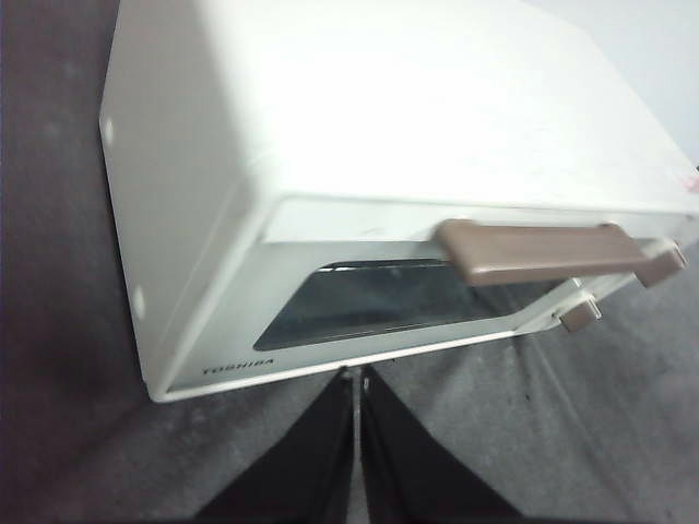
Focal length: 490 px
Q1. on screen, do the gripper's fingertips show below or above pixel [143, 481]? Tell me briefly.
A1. In the photo, the gripper's fingertips are above pixel [143, 481].

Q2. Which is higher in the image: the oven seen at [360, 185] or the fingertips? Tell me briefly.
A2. In the image, the oven seen at [360, 185] appears higher than the fingertips.

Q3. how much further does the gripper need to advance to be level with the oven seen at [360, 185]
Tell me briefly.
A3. 4.2 cm from the fingertips.

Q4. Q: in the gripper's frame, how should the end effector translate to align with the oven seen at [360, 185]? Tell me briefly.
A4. The move is 0.1 cm right and 4.0 cm up.

